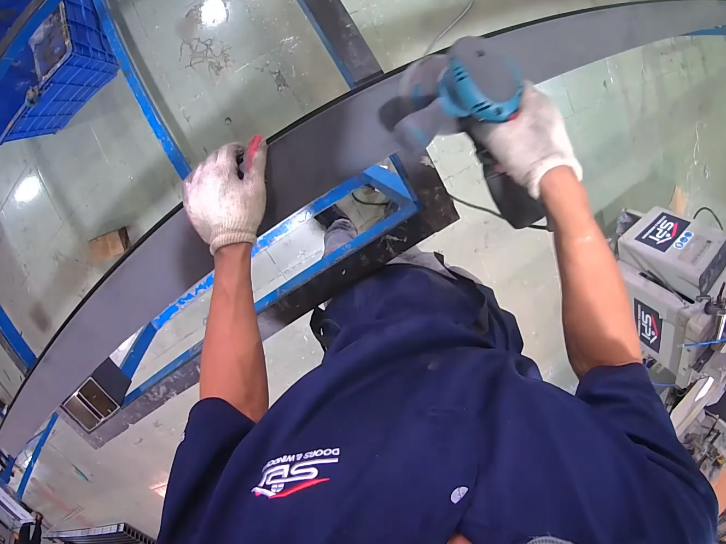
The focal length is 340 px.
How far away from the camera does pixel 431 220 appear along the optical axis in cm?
54.8

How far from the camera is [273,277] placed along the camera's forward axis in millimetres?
1346

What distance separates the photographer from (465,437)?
0.19 meters

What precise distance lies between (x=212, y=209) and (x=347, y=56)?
0.29 metres

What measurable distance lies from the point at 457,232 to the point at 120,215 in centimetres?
146.8

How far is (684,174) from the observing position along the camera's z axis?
1587mm

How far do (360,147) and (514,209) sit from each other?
22.8cm

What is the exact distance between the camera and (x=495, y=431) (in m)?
0.20

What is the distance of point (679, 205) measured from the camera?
1656 mm

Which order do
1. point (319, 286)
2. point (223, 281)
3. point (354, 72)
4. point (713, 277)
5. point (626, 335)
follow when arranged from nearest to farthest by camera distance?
point (626, 335) → point (223, 281) → point (354, 72) → point (319, 286) → point (713, 277)

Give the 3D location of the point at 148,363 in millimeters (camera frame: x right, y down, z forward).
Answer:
(-1066, 447, 1368)

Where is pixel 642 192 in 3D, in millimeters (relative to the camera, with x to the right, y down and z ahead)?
(1783, -517, 1572)

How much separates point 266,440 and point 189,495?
0.08m

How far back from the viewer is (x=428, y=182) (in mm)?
521

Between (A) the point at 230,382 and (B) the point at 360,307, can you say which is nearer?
(A) the point at 230,382

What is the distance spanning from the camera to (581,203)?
0.27 meters

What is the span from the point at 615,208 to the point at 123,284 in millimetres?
2235

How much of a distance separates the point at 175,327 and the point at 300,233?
28.91 inches

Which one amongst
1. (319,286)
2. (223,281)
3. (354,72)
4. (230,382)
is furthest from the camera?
(319,286)

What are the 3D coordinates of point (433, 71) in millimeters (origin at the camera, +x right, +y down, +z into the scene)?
(86, -266, 382)

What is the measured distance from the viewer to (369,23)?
3.446 feet

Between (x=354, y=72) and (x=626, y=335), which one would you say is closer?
(x=626, y=335)
